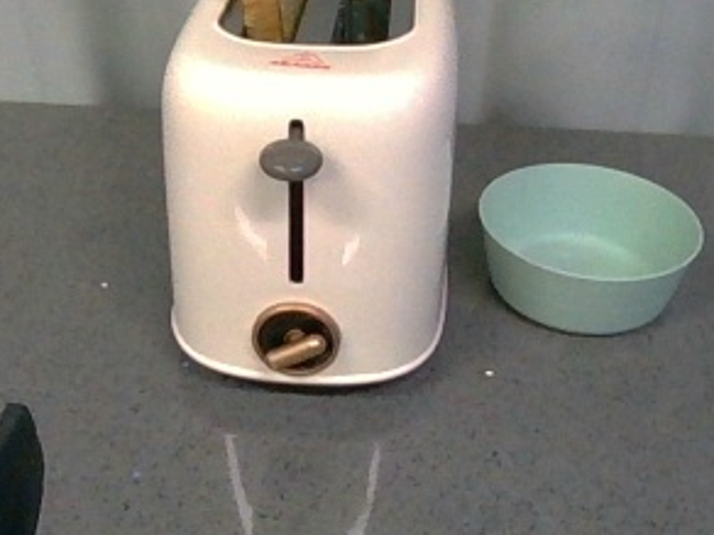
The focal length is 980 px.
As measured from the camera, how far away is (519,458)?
443mm

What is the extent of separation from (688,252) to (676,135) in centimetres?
25.4

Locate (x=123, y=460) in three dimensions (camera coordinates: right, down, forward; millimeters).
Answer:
(-103, 85, 431)

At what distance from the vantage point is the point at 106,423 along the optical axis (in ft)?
1.477

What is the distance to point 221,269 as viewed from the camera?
42.5 centimetres

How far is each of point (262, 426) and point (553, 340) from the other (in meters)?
0.163

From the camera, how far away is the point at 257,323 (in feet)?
1.408

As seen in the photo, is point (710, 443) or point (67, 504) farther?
point (710, 443)

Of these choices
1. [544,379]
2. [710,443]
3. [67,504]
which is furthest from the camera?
[544,379]

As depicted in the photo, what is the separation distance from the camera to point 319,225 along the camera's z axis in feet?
1.324

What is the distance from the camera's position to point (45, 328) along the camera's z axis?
0.509 meters

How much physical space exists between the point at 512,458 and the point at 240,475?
4.78 inches

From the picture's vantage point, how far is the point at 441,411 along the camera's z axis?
46.6cm

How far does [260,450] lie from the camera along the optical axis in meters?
0.439

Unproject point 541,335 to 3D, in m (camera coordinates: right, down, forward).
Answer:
(0.097, 0.036, 0.519)

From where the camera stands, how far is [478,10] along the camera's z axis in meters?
0.696

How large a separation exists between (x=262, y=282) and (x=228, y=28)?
0.383 ft

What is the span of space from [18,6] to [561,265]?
429mm

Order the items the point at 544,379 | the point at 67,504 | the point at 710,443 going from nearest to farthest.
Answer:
1. the point at 67,504
2. the point at 710,443
3. the point at 544,379

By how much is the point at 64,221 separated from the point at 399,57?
28.8cm

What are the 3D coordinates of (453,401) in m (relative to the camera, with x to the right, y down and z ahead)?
(0.046, 0.064, 0.473)
